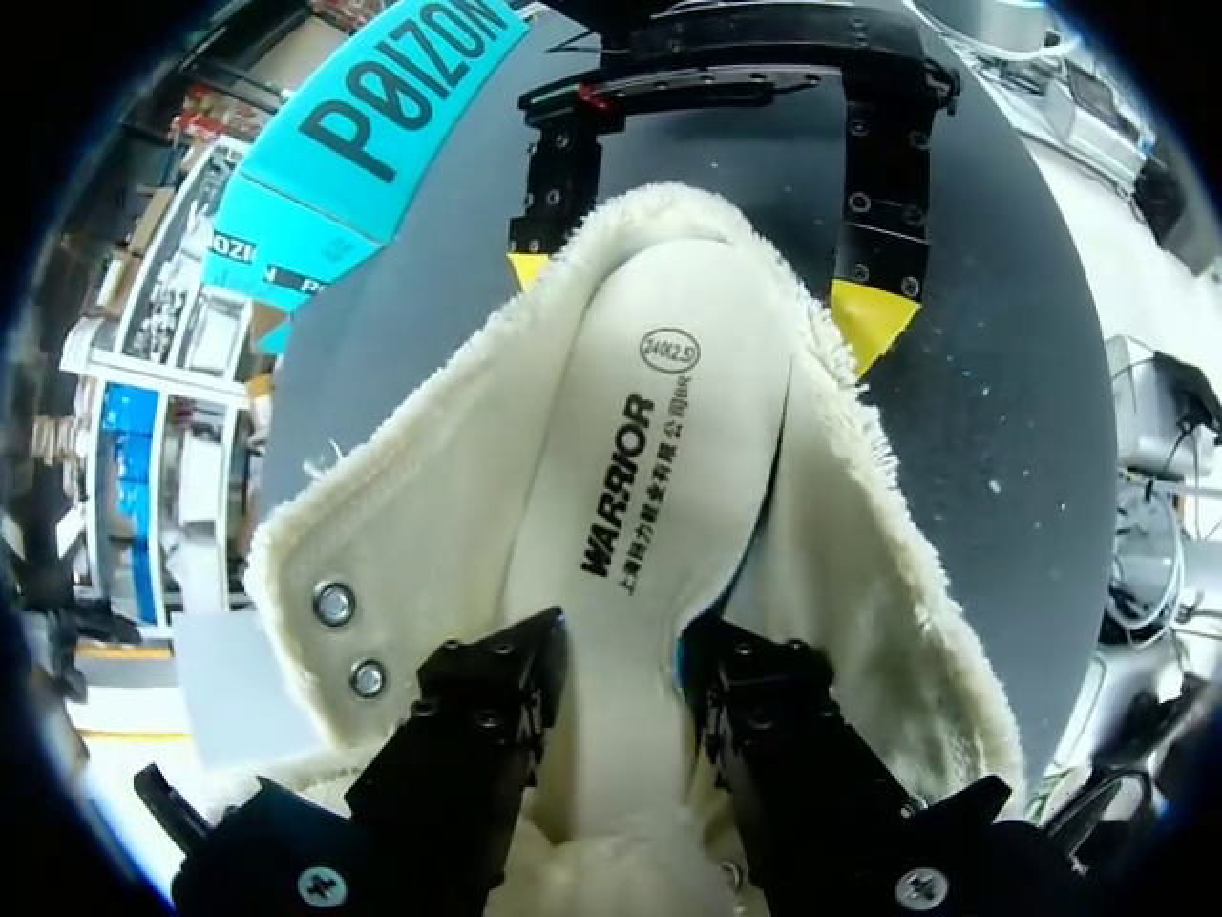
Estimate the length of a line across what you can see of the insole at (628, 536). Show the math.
Actual span ≈ 5.7 cm
Edge pixels: (526, 509), (738, 566)
Span in pixels = sqrt((738 - 526)^2 + (566 - 509)^2) = 220 px
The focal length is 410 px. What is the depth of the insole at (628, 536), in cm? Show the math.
Depth = focal length * actual span / span in pixels = 410 * 5.7 / 220 = 10.6 cm
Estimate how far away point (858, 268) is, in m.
0.072
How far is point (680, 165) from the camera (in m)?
0.137
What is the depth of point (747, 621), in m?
0.099
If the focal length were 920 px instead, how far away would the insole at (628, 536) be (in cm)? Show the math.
Depth = focal length * actual span / span in pixels = 920 * 5.7 / 220 = 23.8 cm
